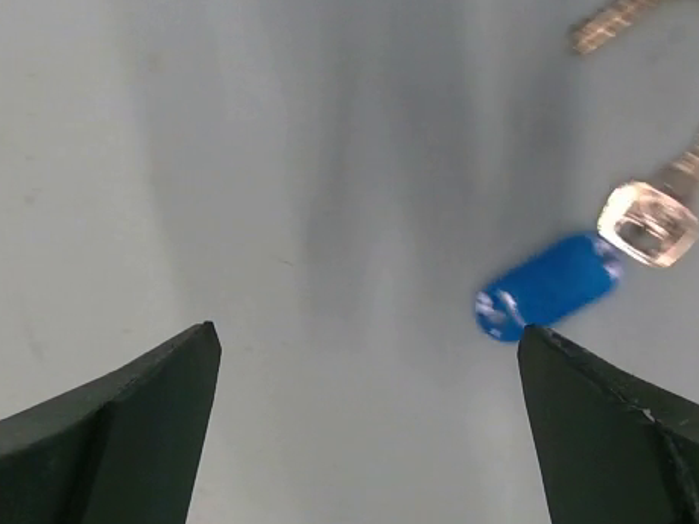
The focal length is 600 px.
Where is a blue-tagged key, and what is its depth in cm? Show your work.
Location: (567, 275)
Edges: (479, 326), (614, 249)
Size in the image = √((614 - 479)² + (326 - 249)²) = 155 px
Physical size ≈ 4.9 cm
Depth = focal length × physical size / size in the image = 600 × 4.9 / 155 = 19.0 cm
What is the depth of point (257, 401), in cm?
23.0
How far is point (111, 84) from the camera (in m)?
0.207
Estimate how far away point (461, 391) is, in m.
0.209
